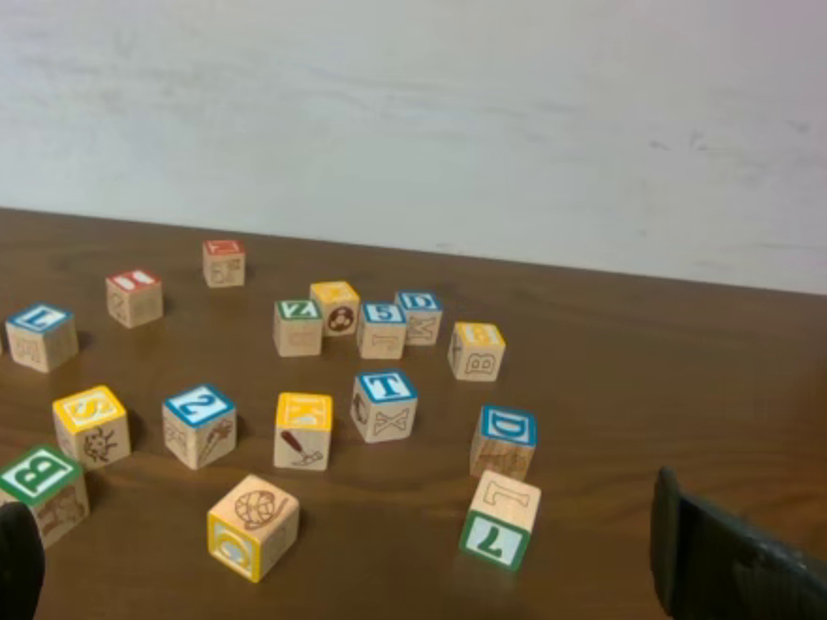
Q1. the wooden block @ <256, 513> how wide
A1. Close to 3.7 centimeters.

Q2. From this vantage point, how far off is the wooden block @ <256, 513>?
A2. I'd say 27.2 centimeters.

